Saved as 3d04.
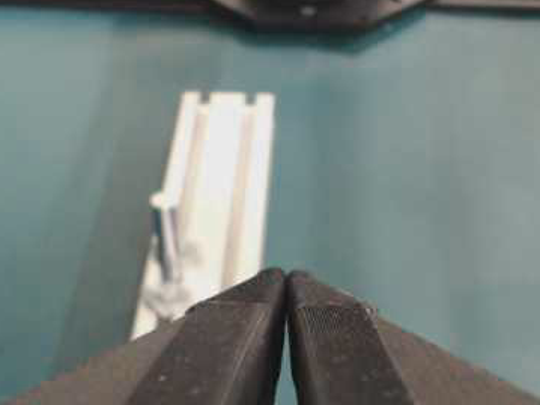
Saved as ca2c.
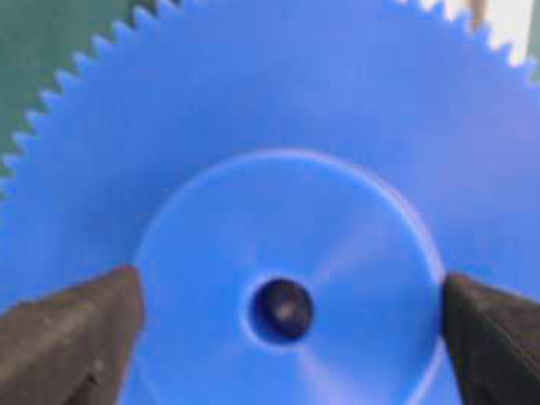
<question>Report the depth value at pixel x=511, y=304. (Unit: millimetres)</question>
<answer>Looks like 137 mm.</answer>
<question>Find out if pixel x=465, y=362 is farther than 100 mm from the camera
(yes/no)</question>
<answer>Yes.</answer>
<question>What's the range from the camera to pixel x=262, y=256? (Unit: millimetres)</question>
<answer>Depth: 171 mm.</answer>
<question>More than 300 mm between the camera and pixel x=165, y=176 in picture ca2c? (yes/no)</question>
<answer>No.</answer>
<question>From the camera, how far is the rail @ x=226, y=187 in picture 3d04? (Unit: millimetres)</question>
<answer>Around 622 mm.</answer>
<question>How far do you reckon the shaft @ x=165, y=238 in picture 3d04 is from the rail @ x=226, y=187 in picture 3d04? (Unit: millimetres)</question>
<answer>116 mm</answer>
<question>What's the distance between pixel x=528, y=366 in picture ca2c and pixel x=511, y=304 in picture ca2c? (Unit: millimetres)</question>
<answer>Roughly 21 mm.</answer>
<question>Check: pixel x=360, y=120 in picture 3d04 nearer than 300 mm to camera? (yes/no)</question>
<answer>No.</answer>
